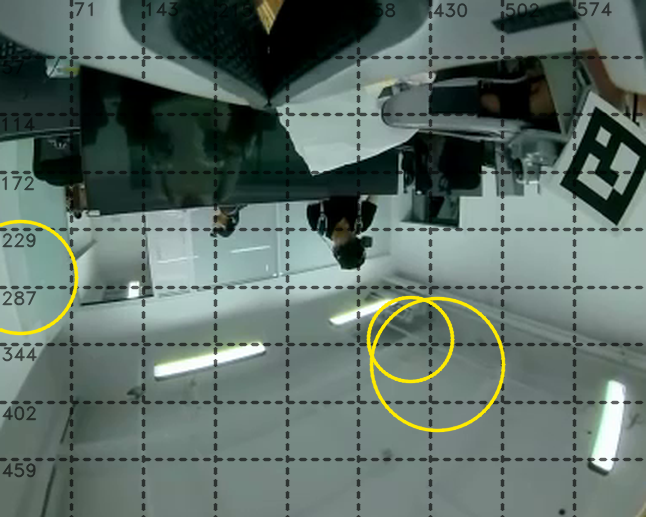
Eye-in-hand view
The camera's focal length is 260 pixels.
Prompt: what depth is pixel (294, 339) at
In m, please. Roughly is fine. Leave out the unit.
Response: 3.8

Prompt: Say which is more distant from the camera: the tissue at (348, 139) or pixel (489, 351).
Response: pixel (489, 351)

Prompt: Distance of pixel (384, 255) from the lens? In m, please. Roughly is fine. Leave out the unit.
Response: 4.6

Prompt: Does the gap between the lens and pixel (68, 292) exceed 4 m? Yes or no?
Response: no

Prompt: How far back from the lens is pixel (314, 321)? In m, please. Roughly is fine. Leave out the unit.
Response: 3.9

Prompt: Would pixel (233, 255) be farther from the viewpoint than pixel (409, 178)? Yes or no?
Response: yes

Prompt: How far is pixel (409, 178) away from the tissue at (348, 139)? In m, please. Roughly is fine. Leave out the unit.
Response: 2.4

